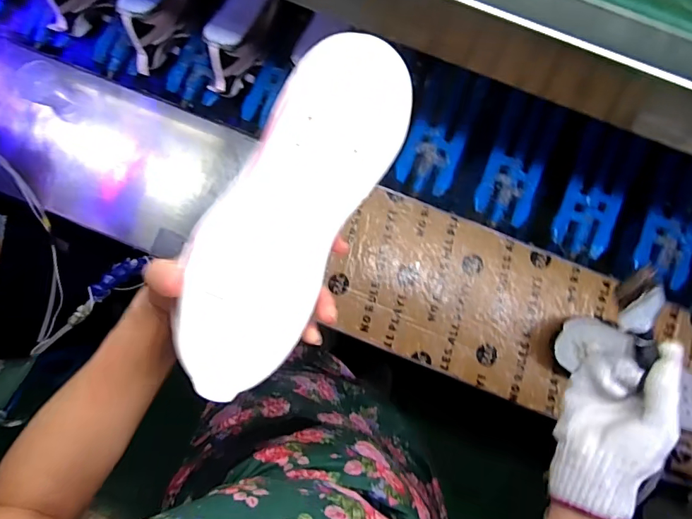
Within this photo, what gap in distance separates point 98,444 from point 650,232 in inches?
31.32

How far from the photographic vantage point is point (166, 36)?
0.684 m

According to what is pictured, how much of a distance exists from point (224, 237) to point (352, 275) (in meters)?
0.399

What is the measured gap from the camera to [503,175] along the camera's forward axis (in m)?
0.722

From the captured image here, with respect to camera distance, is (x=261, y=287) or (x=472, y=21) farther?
(x=472, y=21)

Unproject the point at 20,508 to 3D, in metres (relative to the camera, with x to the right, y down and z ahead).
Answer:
(-0.235, 0.179, 0.318)

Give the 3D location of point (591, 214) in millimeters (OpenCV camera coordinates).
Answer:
(397, -73, 714)

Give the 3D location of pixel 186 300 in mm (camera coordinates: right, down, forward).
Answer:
(-102, 27, 284)

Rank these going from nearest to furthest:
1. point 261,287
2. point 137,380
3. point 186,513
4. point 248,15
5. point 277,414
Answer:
1. point 186,513
2. point 261,287
3. point 137,380
4. point 277,414
5. point 248,15

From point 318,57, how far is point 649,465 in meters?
0.401

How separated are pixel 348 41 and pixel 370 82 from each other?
0.028 metres

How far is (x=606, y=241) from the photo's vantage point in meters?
0.710

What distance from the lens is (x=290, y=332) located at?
31.3 centimetres

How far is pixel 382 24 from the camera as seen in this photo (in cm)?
66.5

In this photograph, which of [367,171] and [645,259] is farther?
[645,259]

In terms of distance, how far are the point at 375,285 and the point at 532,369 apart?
0.870 feet

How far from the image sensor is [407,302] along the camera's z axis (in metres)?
0.670

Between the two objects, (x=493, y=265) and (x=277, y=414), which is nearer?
(x=277, y=414)

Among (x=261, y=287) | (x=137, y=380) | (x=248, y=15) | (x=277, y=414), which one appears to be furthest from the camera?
(x=248, y=15)

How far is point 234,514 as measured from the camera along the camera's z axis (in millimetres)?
255

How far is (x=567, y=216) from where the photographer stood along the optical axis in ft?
2.337

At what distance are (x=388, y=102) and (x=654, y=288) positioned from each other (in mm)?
274

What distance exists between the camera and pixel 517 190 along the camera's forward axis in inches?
28.34
